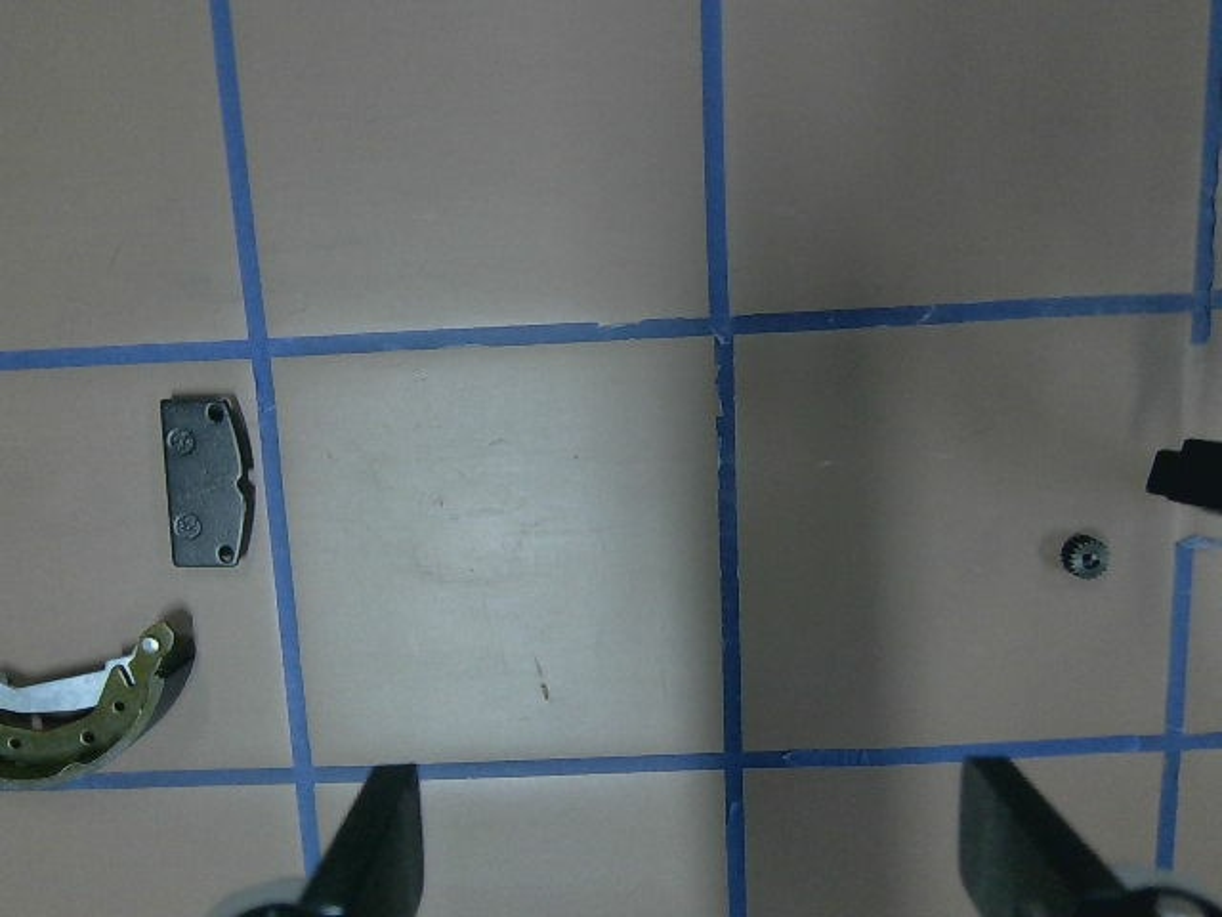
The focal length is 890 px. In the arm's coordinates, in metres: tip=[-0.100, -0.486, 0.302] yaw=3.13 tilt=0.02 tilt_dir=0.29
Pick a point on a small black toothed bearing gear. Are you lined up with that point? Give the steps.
Small black toothed bearing gear: at (1083, 554)
Where the gripper would land: (655, 500)
Error right in the image ~ 0.224 m
Error up in the image ~ -0.033 m
Image right, in the arm's axes = (cos(yaw), sin(yaw)) = (cos(3.13), sin(3.13)) = (-1.000, 0.012)
Image up, in the arm's axes = (-sin(yaw), cos(yaw)) = (-0.012, -1.000)
Move = error right * image right + error up * image up = 0.224 * (-1.000, 0.012) + (-0.033) * (-0.012, -1.000) = (-0.224, 0.036) m
New position = tip + move = (-0.100, -0.486) + (-0.224, 0.036) = (-0.324, -0.450) m
Distance to move = sqrt((-0.224)**2 + 0.036**2) = 0.227 m
Lined up (within 0.02 m)? 0.227 >= 0.02, so no
